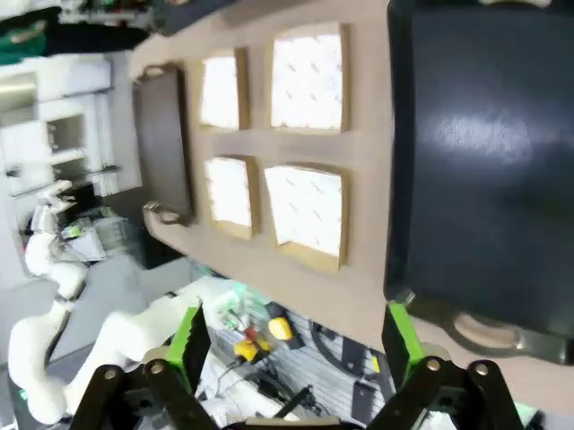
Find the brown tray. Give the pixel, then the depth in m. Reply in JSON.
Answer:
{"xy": [166, 134], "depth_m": 0.743}

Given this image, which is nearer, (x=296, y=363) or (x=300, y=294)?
(x=300, y=294)

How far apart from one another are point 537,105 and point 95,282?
442.8 cm

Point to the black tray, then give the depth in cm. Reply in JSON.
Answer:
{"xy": [484, 152], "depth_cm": 29.4}

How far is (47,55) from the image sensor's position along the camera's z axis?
67.33 inches

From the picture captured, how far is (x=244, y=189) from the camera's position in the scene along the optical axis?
57.9 centimetres

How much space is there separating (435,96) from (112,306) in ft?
14.801

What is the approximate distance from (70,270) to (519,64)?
3.316ft

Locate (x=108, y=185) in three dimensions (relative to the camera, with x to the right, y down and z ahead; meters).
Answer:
(-2.276, -0.464, 3.697)

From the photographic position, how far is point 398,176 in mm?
356

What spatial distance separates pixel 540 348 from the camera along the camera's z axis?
0.923 ft

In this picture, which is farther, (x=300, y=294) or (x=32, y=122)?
(x=32, y=122)

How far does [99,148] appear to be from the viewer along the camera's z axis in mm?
3468

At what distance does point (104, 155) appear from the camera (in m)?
3.550

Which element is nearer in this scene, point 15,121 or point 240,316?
point 240,316

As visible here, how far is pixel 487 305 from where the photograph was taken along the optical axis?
0.334m

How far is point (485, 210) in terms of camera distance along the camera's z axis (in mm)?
310

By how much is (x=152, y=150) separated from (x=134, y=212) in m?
1.020

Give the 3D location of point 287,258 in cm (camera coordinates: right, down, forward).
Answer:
(-0.1, 6.3, 56.7)
